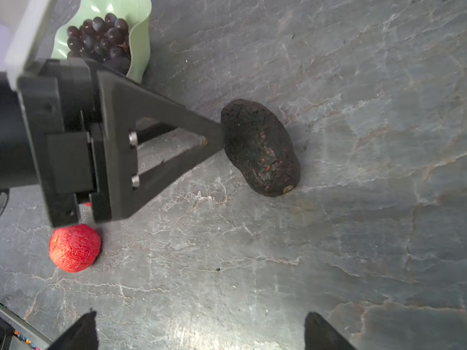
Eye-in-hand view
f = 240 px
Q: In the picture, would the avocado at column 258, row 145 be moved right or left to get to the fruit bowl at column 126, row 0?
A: left
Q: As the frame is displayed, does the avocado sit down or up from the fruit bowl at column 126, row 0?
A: down
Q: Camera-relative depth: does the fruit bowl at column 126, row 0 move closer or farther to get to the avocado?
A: closer
